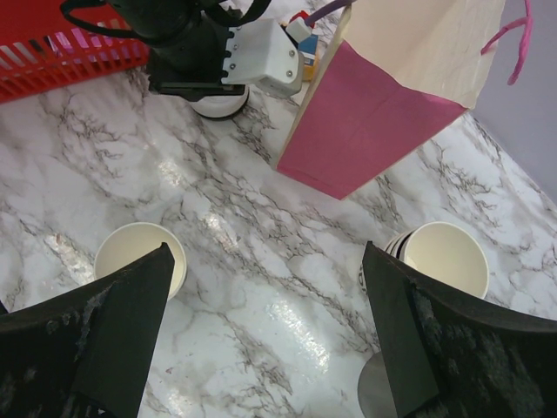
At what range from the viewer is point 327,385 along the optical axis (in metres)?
0.435

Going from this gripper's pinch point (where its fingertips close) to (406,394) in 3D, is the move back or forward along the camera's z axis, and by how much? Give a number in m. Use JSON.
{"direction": "back", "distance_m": 0.048}

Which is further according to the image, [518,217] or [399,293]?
[518,217]

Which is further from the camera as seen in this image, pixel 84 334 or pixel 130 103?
pixel 130 103

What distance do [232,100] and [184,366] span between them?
34.9cm

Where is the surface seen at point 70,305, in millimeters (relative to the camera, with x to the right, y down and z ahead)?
(-54, 24, 87)

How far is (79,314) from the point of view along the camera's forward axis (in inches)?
3.23

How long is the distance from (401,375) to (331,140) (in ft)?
0.914

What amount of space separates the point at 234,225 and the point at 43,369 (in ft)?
1.320

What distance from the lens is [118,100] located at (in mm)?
494

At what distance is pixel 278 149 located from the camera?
1.665ft

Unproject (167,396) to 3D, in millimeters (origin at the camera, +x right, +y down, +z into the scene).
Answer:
(-137, 225, 409)

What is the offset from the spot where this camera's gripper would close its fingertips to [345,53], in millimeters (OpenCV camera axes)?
(51, -129, 87)

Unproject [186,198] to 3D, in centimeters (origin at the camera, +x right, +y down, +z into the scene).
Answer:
(-13.0, -1.8, 47.2)

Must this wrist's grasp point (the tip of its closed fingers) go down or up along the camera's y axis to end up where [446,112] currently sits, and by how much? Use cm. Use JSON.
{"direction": "up", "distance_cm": 9.3}

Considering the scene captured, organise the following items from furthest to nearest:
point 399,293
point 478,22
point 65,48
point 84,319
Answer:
1. point 65,48
2. point 478,22
3. point 399,293
4. point 84,319

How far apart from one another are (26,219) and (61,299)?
440 millimetres

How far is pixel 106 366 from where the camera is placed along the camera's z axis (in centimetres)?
9.4

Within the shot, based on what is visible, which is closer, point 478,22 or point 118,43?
point 478,22

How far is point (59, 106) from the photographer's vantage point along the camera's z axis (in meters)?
0.481

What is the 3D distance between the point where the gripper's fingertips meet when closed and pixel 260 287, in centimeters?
31.8

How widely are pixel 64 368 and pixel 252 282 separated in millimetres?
384

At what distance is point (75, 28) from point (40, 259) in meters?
0.285

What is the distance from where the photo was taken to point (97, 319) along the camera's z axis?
90mm

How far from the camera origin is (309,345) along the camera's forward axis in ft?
1.458

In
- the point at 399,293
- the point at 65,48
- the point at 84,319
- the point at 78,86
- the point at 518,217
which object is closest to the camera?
the point at 84,319

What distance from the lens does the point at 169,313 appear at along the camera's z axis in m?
0.433
